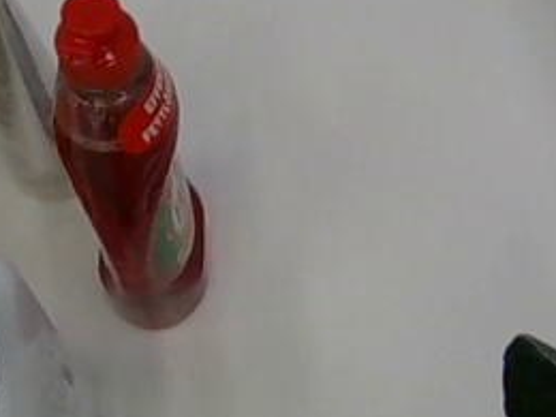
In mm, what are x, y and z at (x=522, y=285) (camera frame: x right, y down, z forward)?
(134, 42, 460)

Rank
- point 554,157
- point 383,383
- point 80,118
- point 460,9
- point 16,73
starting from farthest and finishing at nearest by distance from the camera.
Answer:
point 460,9 > point 554,157 > point 383,383 > point 16,73 > point 80,118

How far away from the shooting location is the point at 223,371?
17.16 inches

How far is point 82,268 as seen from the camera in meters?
0.462

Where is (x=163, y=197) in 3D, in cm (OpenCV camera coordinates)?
(-4.7, -0.4, 34.5)

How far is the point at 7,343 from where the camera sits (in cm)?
27.4

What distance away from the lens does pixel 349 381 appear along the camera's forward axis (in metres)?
0.434

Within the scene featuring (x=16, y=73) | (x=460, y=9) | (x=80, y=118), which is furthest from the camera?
(x=460, y=9)

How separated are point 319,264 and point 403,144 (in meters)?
0.093

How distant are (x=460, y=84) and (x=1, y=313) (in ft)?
1.107

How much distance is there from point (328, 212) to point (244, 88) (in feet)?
0.323

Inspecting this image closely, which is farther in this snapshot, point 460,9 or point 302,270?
point 460,9

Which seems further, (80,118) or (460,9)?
(460,9)

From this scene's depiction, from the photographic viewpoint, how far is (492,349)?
44.3cm

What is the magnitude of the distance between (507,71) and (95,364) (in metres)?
0.305

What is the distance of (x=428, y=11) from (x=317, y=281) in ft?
0.669

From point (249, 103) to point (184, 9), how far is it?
8.5cm

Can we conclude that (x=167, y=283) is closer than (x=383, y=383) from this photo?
Yes

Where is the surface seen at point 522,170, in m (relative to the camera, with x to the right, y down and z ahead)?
(0.143, -0.022, 0.493)

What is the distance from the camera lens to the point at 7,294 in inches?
11.13

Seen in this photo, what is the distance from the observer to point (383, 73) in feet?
1.720

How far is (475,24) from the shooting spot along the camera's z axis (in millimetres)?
543

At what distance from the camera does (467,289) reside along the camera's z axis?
45.8 centimetres
